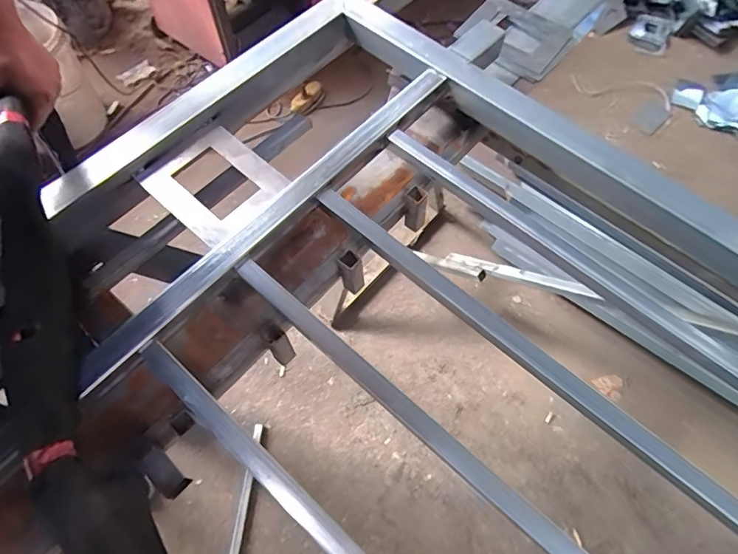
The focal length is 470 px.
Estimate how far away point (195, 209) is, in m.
0.541
